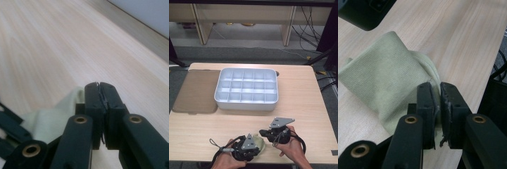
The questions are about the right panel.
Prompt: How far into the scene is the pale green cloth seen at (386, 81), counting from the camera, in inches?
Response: 4.0 in

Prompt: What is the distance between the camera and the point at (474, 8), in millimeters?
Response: 197 mm

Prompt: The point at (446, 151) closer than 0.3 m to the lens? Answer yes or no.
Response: Yes

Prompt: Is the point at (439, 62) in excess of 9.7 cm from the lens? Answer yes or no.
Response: Yes

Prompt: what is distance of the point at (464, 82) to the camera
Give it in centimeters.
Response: 14.9 cm

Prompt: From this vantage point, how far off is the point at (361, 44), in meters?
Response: 0.161 m

